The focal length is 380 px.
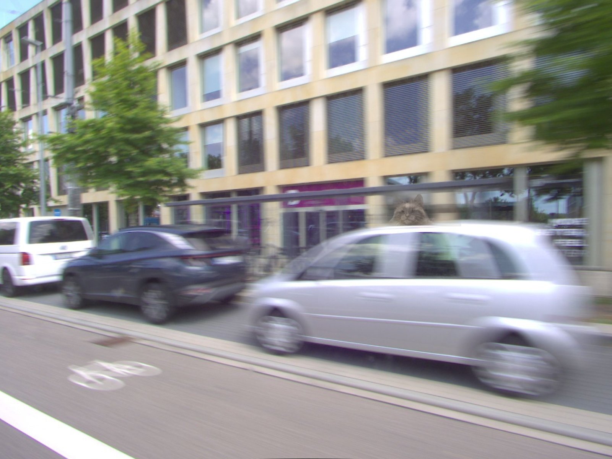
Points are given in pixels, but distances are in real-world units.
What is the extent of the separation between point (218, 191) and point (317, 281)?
17233 mm

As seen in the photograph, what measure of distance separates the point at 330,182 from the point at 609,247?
10.3m

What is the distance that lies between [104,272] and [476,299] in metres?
6.61

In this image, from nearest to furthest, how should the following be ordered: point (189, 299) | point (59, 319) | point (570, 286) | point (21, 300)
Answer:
point (570, 286) < point (189, 299) < point (59, 319) < point (21, 300)

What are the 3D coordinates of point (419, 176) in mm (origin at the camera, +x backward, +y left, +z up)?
(-15187, -4579, 2057)

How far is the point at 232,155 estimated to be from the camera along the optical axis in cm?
2003

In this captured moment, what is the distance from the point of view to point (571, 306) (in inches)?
127

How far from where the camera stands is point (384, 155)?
15905 mm

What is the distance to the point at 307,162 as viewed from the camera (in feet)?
58.8

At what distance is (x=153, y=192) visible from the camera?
14.1 meters

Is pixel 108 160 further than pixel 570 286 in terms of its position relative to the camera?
Yes

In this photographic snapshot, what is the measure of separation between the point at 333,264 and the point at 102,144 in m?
11.6

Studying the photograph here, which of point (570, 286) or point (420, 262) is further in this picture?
point (420, 262)

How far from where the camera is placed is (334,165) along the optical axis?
16781 mm

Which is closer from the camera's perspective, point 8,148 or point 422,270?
point 422,270

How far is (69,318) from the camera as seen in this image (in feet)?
23.5

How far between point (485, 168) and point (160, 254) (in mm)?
11997

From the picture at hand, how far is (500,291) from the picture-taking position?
139 inches

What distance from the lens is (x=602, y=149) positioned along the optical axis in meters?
6.43

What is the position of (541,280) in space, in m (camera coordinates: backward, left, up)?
(-3.36, -2.11, -0.44)

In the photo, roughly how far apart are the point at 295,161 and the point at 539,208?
1037 cm

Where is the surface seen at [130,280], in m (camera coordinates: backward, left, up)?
(-6.75, 3.17, -0.88)

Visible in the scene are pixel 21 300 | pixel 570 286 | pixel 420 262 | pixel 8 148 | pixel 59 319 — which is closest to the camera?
pixel 570 286
